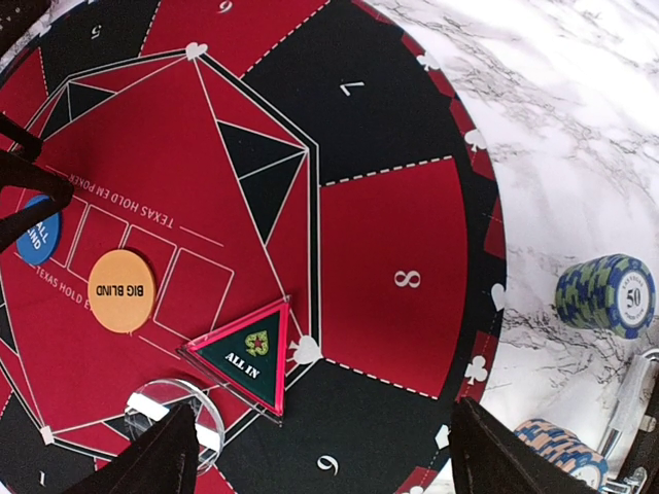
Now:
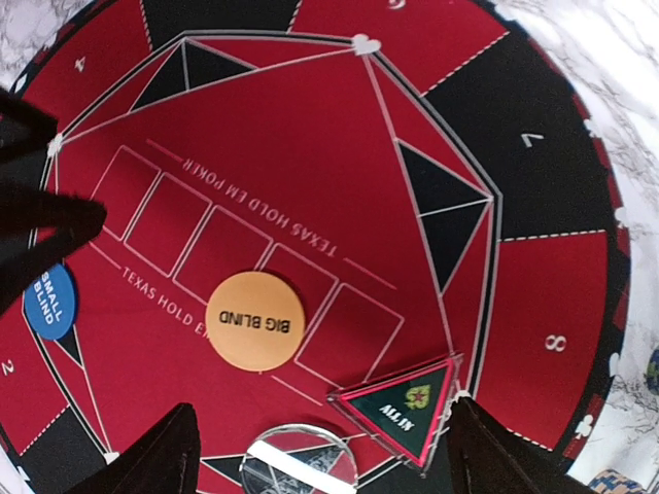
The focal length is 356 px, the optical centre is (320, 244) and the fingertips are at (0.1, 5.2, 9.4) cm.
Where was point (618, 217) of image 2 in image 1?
[469, 141]
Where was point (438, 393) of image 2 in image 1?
[276, 339]
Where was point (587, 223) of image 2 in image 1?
[426, 153]
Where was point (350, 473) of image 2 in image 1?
[215, 423]
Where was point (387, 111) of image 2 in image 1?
[209, 99]
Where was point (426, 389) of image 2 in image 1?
[264, 335]
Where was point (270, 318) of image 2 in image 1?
[129, 285]
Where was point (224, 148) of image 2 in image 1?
[94, 160]
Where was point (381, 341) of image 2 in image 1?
[218, 294]
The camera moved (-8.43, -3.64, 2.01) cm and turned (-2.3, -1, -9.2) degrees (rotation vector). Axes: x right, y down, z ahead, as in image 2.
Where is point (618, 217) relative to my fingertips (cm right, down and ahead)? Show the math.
In image 1: (469, 141)
Lens distortion: too large to triangulate
Depth by eye ≈ 16.7 cm
Right of the camera ≈ 18.5 cm
Down from the camera ≈ -1.7 cm
Offset = (right, down, depth) − fingertips = (18.5, -1.7, 16.7) − (0.1, 5.2, 9.4) = (18.4, -6.9, 7.3) cm
Between the fingers? no
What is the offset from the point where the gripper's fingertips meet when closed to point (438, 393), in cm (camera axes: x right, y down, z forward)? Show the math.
In image 1: (276, 339)
Lens distortion: too large to triangulate
Depth by eye ≈ 15.9 cm
Right of the camera ≈ 5.8 cm
Down from the camera ≈ 7.4 cm
Offset = (right, down, depth) − fingertips = (5.8, 7.4, 15.9) − (0.1, 5.2, 9.4) = (5.7, 2.2, 6.5) cm
Between the fingers? no
